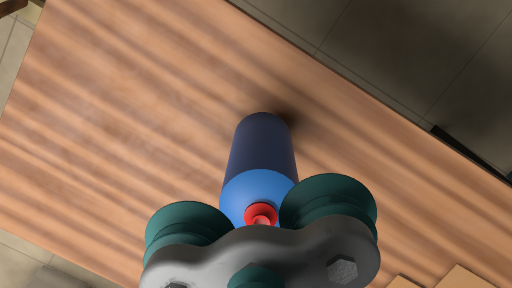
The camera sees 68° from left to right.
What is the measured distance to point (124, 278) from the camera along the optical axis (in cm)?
57.6

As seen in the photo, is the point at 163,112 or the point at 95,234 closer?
the point at 163,112

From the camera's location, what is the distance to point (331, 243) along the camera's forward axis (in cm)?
10.2

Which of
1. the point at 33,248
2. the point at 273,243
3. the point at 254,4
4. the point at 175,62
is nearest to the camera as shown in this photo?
the point at 273,243

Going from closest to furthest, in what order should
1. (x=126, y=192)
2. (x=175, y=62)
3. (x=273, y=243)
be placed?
1. (x=273, y=243)
2. (x=175, y=62)
3. (x=126, y=192)

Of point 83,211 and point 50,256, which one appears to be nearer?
point 83,211

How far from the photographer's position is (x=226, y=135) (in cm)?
48.8

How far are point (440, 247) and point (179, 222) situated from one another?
52.4 cm

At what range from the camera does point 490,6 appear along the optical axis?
3.949ft

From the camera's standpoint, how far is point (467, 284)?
55.9cm

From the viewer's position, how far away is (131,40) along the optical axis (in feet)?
1.466

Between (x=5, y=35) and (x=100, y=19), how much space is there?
108.5cm

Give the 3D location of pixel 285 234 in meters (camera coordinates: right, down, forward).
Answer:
(0.008, 0.026, 0.108)

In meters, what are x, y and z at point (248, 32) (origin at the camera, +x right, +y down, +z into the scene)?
(-0.009, -0.130, 0.440)

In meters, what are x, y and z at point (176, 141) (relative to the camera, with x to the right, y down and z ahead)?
(-0.103, -0.003, 0.492)

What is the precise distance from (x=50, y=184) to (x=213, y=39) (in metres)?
0.302

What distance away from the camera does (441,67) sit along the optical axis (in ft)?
4.188

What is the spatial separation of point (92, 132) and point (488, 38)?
4.168ft

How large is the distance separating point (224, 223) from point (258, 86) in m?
0.349

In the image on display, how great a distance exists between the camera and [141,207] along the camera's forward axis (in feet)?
1.738

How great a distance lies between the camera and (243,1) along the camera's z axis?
1.215 metres

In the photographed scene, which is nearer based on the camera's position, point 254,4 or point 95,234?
point 95,234

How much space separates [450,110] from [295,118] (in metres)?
1.066
